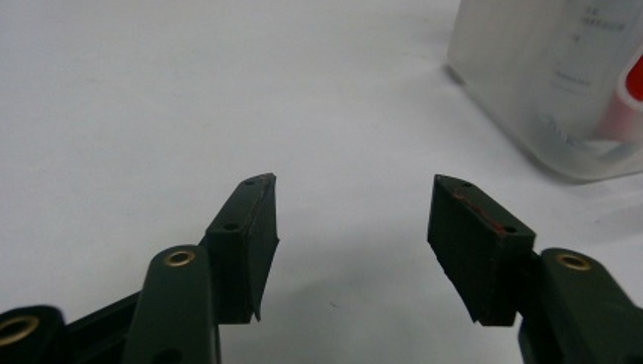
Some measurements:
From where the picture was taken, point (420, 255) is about 5 inches away.
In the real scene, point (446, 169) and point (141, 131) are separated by 6 inches, point to point.
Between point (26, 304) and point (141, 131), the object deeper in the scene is point (141, 131).
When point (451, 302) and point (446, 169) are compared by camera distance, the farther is point (446, 169).
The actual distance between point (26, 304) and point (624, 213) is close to 10 inches.
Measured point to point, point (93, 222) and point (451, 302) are 6 inches apart.
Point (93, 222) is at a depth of 5 inches.
